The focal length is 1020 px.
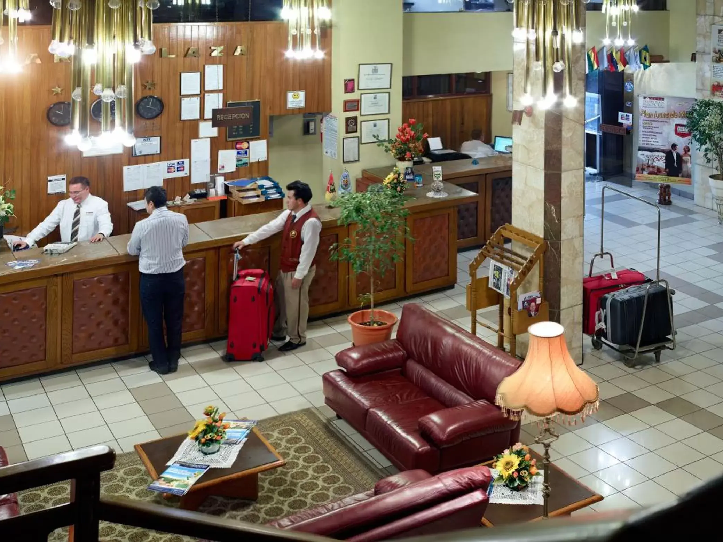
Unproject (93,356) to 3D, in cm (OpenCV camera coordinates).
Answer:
(-242, 77, 922)

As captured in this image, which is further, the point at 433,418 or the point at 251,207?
the point at 251,207

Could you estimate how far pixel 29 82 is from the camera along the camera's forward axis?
1031cm

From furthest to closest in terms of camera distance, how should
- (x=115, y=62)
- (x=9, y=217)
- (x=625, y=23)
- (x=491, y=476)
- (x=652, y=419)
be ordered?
(x=625, y=23), (x=9, y=217), (x=652, y=419), (x=491, y=476), (x=115, y=62)

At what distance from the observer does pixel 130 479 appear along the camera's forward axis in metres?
7.08

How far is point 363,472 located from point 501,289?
2.37m

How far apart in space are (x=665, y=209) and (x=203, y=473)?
10815 millimetres

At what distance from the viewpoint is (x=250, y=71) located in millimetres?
11797

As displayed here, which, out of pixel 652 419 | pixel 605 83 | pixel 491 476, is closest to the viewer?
pixel 491 476

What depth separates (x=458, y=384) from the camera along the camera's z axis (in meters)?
7.56

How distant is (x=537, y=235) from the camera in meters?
8.82

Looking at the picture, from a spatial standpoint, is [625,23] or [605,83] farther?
[605,83]

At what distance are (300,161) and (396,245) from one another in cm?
396

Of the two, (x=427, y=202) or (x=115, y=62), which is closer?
(x=115, y=62)

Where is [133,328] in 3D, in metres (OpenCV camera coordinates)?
(-2.09, 0.53, 9.34)

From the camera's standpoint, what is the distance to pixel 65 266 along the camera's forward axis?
28.9ft

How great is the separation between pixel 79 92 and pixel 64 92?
7.82 metres

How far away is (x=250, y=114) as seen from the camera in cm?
1191

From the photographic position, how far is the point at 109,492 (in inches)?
275

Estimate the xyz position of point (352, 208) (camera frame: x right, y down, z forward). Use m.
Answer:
(-0.08, -0.57, 9.33)

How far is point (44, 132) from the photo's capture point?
34.5 ft

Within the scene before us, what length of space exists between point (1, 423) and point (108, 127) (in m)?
5.46

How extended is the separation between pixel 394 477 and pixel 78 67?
11.7ft
